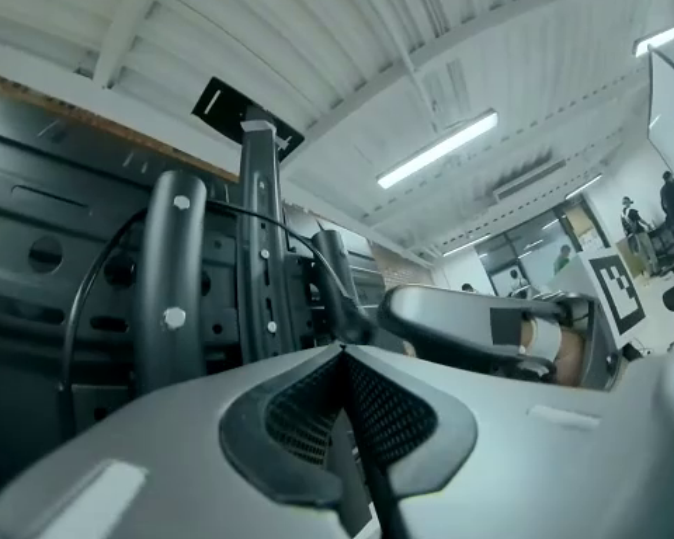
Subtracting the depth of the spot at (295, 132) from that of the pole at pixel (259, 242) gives -19.2 cm.
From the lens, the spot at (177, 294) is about 12.6 cm away.
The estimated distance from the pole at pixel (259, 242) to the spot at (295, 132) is 35.1 cm.
